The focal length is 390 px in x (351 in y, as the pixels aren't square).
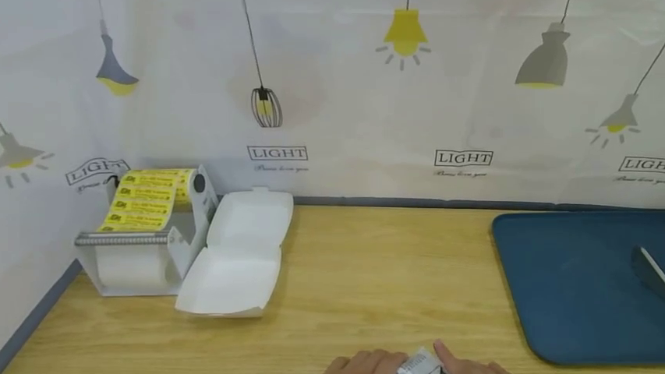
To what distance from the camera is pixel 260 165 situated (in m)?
0.660

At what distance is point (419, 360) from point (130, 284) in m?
0.406

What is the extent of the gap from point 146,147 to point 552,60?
59.2 cm

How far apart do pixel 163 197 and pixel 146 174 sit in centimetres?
5.0

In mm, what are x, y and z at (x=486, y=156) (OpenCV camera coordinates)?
(243, -54, 590)

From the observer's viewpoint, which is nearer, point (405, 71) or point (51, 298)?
point (405, 71)

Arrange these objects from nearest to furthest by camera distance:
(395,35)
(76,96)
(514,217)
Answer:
(395,35) < (76,96) < (514,217)

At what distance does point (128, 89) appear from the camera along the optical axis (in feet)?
1.796

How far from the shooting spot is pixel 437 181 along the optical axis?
635mm

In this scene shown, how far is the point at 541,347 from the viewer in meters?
0.465

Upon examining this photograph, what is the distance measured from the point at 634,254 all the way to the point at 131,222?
714 millimetres

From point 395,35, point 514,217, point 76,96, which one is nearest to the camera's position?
point 395,35

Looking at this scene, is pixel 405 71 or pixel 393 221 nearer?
pixel 405 71

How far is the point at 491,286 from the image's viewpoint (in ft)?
1.773

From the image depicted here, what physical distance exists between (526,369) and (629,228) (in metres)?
0.336

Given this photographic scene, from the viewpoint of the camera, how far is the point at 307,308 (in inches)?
21.75

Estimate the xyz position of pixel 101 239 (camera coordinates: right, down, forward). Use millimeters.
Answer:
(-299, 76, 557)

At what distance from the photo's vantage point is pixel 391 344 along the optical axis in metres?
0.493

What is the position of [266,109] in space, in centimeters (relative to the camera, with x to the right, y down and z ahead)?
(-9.2, -12.3, 57.3)

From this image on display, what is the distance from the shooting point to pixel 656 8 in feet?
1.284

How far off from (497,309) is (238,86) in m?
0.489

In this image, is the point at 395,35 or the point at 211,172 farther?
the point at 211,172

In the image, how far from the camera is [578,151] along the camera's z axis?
0.555m
